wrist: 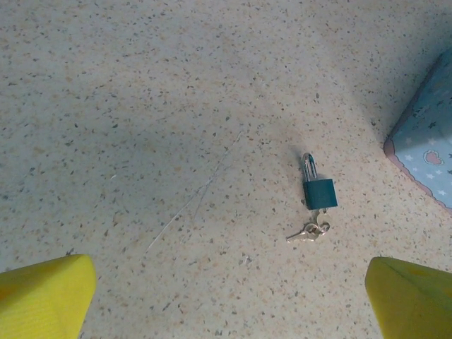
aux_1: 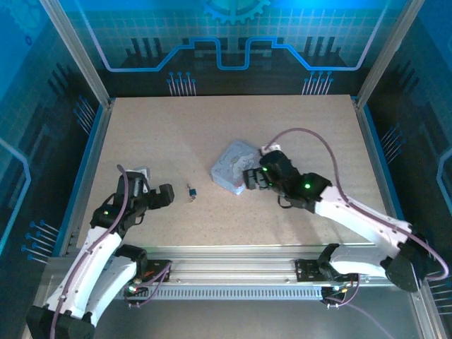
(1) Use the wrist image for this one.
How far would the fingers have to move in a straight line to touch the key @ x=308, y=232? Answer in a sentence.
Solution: The separation between the fingertips and the key @ x=308, y=232 measures 6.2 inches.
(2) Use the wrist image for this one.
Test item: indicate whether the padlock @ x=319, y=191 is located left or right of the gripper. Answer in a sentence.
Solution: To reach the padlock @ x=319, y=191, the hand has to go right.
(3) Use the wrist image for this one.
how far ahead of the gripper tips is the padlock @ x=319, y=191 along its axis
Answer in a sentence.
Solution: The approach-axis offset between the TCP and the padlock @ x=319, y=191 is 5.2 inches.
